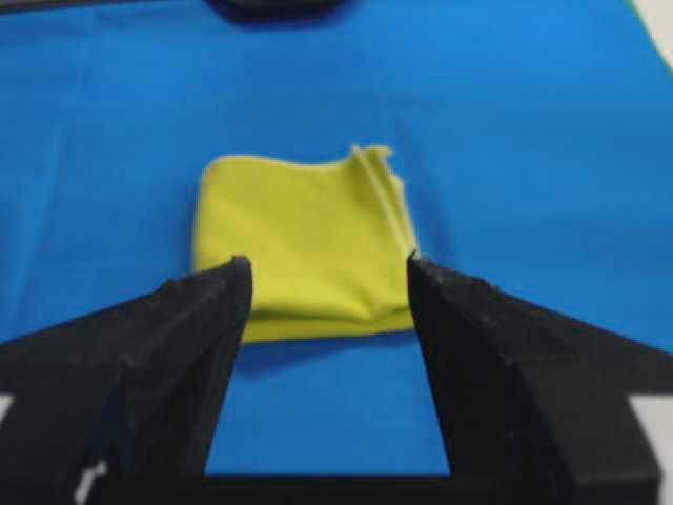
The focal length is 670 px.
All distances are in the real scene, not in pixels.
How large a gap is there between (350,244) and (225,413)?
13.8 cm

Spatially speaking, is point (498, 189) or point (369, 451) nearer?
point (369, 451)

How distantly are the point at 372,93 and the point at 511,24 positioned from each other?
167 mm

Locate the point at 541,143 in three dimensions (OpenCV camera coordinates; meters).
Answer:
(0.167, -0.081, 0.516)

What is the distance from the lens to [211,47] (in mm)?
631

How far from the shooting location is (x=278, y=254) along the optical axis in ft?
1.457

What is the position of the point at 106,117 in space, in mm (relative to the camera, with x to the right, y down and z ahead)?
(-185, -111, 568)

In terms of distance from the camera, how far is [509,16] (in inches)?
25.20

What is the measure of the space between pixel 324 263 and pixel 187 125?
20.0 centimetres

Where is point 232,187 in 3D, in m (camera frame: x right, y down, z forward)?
(-0.064, -0.042, 0.470)

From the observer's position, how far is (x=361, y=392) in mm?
382

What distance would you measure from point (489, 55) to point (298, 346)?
0.343 meters

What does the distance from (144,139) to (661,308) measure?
400 millimetres

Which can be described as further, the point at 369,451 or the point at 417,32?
the point at 417,32

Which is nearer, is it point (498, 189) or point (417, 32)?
point (498, 189)

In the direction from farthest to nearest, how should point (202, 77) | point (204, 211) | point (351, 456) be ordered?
point (202, 77) > point (204, 211) > point (351, 456)

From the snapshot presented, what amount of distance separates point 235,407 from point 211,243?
0.380 ft

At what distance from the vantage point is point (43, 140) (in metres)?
0.553

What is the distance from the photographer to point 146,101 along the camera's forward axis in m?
0.581

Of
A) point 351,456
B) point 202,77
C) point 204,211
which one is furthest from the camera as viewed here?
point 202,77

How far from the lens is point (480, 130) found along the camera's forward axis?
530 millimetres

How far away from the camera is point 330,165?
1.608ft

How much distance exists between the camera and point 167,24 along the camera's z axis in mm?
663
